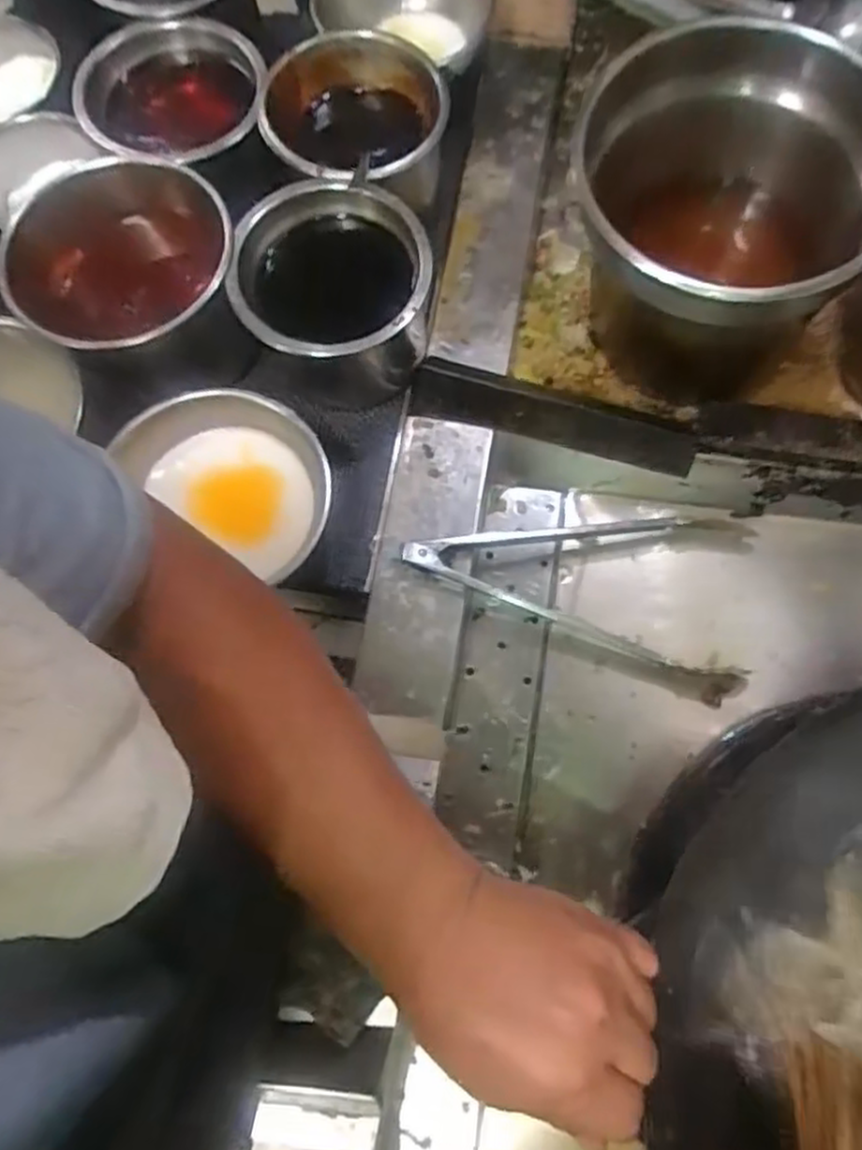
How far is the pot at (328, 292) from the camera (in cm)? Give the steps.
Opposite edges: (334, 182), (335, 399)
True size ≈ 18.0 cm
Size in the image = √((335 - 334)² + (399 - 182)²) = 217 px
Focal length ≈ 740 px
Depth = focal length · true size / size in the image = 740 · 18.0 / 217 = 61.4 cm
